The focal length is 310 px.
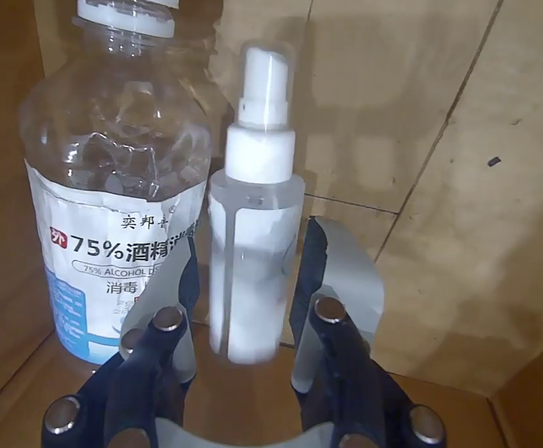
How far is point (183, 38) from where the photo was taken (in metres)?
0.119

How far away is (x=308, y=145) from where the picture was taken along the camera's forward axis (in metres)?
0.138

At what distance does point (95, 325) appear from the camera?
0.379ft

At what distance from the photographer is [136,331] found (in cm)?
8.2

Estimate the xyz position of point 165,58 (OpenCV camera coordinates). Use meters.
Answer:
(-0.037, -0.055, 0.103)

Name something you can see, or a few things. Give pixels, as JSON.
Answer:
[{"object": "larger clear alcohol bottle", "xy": [110, 175]}, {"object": "small clear spray bottle", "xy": [253, 226]}]

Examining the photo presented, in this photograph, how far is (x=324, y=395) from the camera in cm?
7.1

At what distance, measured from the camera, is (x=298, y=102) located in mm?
129

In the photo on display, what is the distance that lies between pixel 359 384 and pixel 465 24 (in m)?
0.122

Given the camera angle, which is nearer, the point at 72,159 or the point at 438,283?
the point at 72,159

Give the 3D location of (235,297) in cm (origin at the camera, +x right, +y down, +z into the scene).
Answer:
(-1.4, 2.8, 11.0)

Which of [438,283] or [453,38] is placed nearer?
[453,38]

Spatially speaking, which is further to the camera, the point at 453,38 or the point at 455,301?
the point at 455,301

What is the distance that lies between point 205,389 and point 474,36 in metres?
0.200

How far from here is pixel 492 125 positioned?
123mm

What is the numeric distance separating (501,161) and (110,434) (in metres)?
0.161

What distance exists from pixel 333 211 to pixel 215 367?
0.115 metres

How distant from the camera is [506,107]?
11.9 cm
